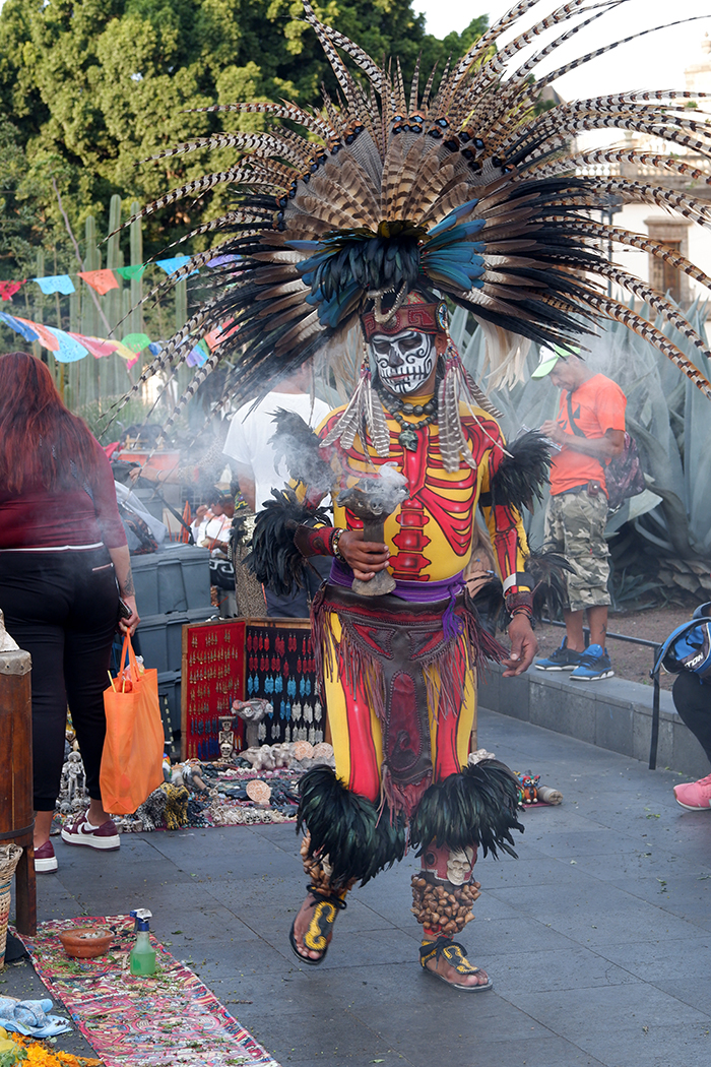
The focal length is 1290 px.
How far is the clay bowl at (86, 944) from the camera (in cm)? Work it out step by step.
Opposite edges: (60, 940), (114, 935)
Physical span ~ 16.7 cm
Span in the image = sqrt((114 - 60)**2 + (940 - 935)**2) = 54 px
Distance from the camera = focal length * physical span / span in the image = 1290 * 16.7 / 54 = 398.9 cm
